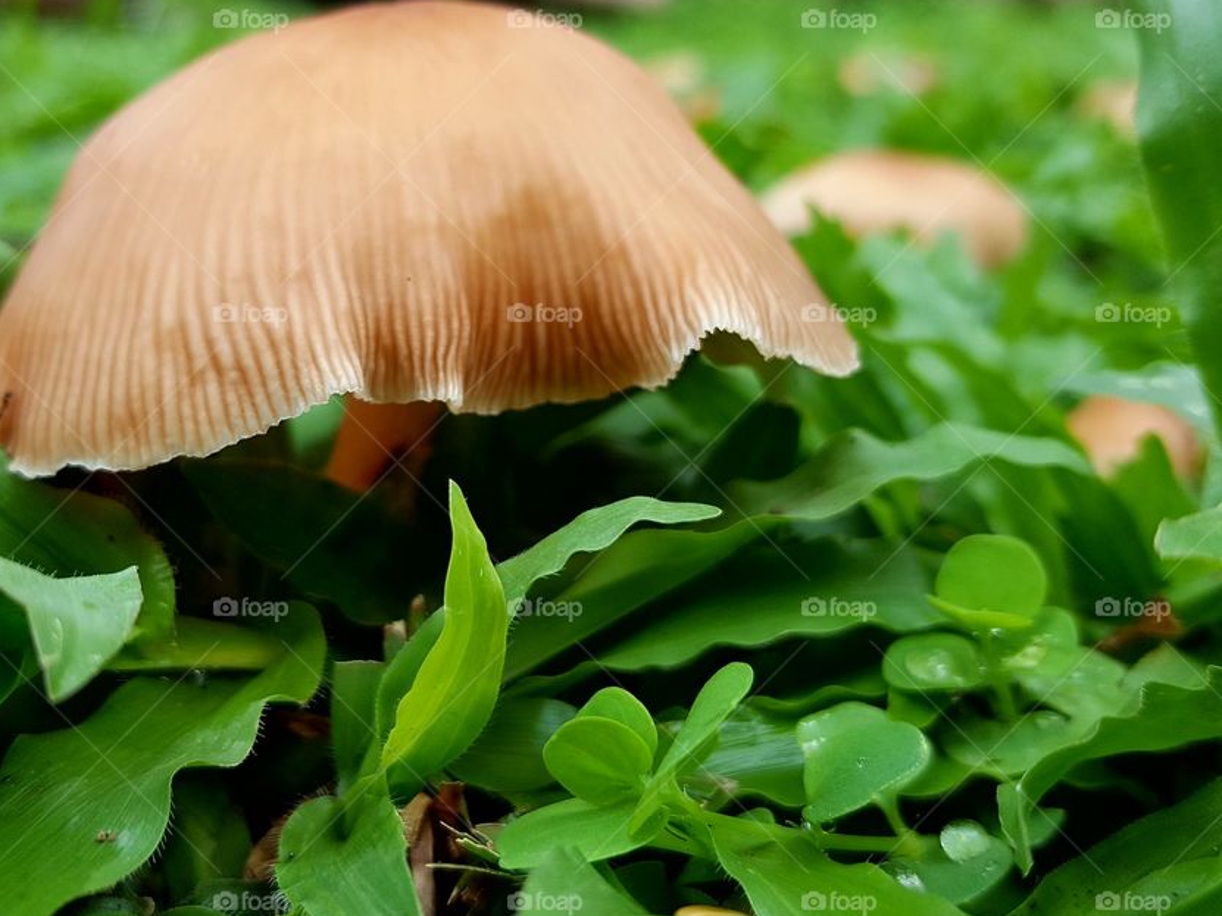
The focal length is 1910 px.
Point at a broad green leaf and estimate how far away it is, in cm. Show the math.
Location: (890, 465)
Opposite edges: (734, 497), (1078, 453)
Size in pixels = √((1078 − 734)² + (497 − 453)²) = 347 px
Actual size ≈ 2.0 cm
Distance = focal length × actual size ÷ size in pixels = 1910 × 2.0 ÷ 347 = 11.0 cm
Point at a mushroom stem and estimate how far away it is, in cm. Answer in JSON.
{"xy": [380, 440], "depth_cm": 11.7}
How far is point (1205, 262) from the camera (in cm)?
10.7
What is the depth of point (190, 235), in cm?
10.3
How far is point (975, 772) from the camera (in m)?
0.10
